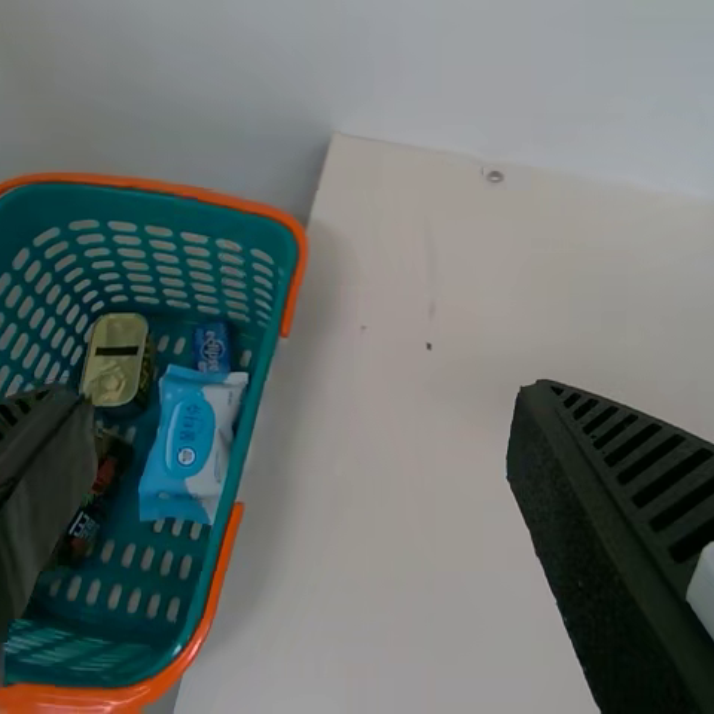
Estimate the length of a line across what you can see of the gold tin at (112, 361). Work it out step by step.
Real size ≈ 6.2 cm
Edge pixels: (85, 361), (150, 361)
Size in pixels = 150 − 85 = 65 px
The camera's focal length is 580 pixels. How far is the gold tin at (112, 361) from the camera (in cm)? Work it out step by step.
Distance = focal length × real size ÷ size in pixels = 580 × 6.2 ÷ 65 = 55.3 cm
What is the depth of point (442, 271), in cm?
53.0
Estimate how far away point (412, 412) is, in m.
0.467
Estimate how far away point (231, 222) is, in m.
0.505
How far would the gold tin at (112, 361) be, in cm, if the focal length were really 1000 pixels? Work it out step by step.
Distance = focal length × real size ÷ size in pixels = 1000 × 6.2 ÷ 65 = 95.4 cm
